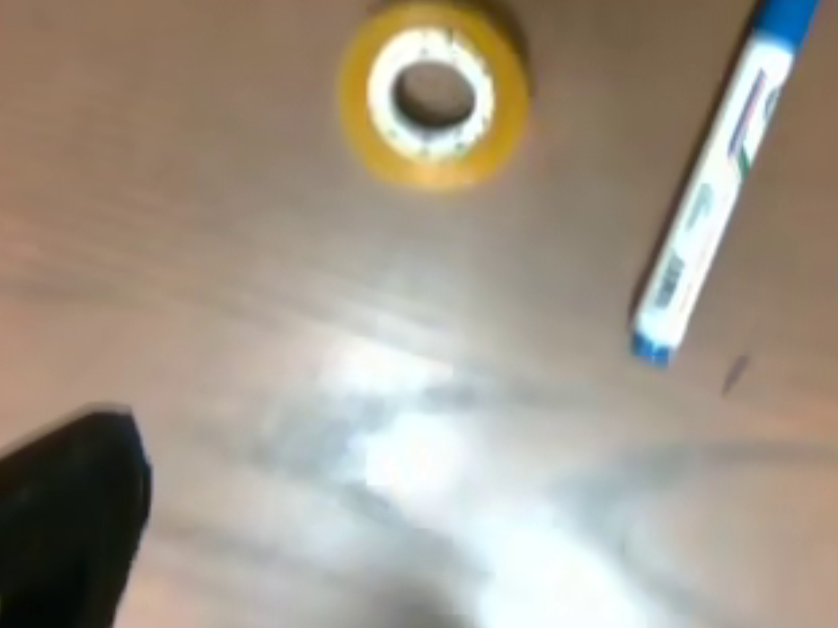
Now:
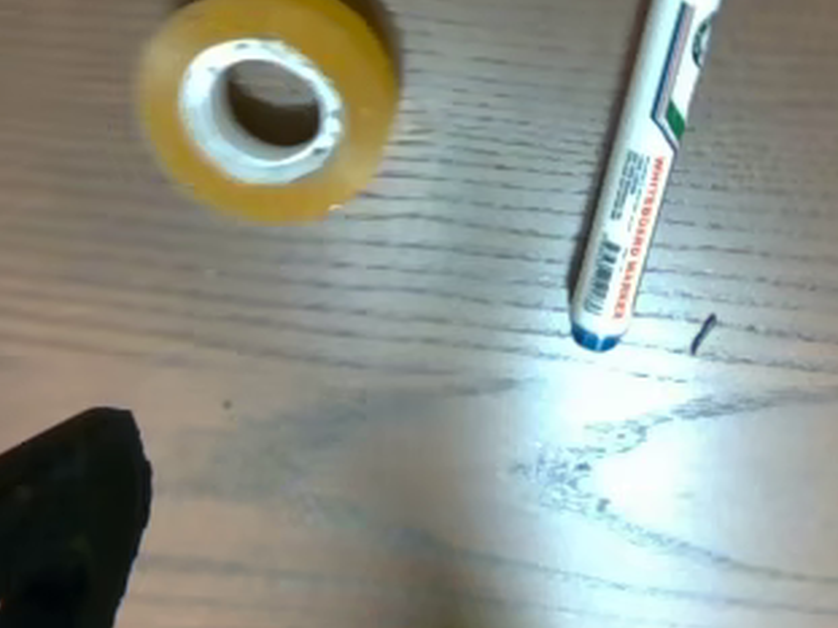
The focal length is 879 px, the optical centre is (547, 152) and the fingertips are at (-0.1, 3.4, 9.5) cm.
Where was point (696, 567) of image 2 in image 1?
[692, 623]
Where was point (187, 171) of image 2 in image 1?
[357, 134]
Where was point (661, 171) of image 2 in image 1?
[726, 205]
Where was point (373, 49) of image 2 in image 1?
[518, 69]
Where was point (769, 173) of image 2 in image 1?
[808, 230]
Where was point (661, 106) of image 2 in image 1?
[734, 149]
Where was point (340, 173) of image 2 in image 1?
[477, 157]
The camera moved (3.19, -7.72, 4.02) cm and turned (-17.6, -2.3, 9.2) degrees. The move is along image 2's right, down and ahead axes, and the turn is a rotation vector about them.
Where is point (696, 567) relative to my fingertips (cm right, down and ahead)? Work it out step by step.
Match in image 1: (692, 623)
Lens distortion: small
Corrected for the turn = (692, 623) rotated by (17.6, 2.3, -9.2) degrees = (759, 292)
Shift in y = 292 - 567 = -275 px
Pixels from centre = 292 - 152 = 140 px
Depth = (focal length * move down - pixels from centre * move ahead) / shift = (879 * (-7.72) - 140 * 4.02) / (-275) = (-6785.88 - 562.8) / (-275) = -7348.68 / (-275) = 26.7 cm
Right of the camera = (x - centre x) * depth / focal length = (696 - 547) * 26.7 / 879 = 4.5 cm
Down from the camera = (y - centre y) * depth / focal length = (567 - 152) * 26.7 / 879 = 12.6 cm
Offset = (right, down, depth) - fingertips = (4.5, 12.6, 26.7) - (-0.1, 3.4, 9.5) = (4.6, 9.2, 17.2) cm
If I closed now, would that point be between the fingertips? no
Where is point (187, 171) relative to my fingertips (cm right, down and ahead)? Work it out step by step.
Match in image 1: (357, 134)
Lens distortion: small
Corrected for the turn = (357, 134) rotated by (17.6, 2.3, -9.2) degrees = (362, -114)
Shift in y = -114 - 171 = -285 px
Pixels from centre = -114 - 152 = -266 px
Depth = (focal length * move down - pixels from centre * move ahead) / shift = (879 * (-7.72) - (-266) * 4.02) / (-285) = (-6785.88 - (-1069.32)) / (-285) = -5716.56 / (-285) = 20.1 cm
Right of the camera = (x - centre x) * depth / focal length = (187 - 547) * 20.1 / 879 = -8.2 cm
Down from the camera = (y - centre y) * depth / focal length = (171 - 152) * 20.1 / 879 = 0.4 cm
Offset = (right, down, depth) - fingertips = (-8.2, 0.4, 20.1) - (-0.1, 3.4, 9.5) = (-8.1, -3.0, 10.6) cm
If I closed now, would that point be between the fingertips? no
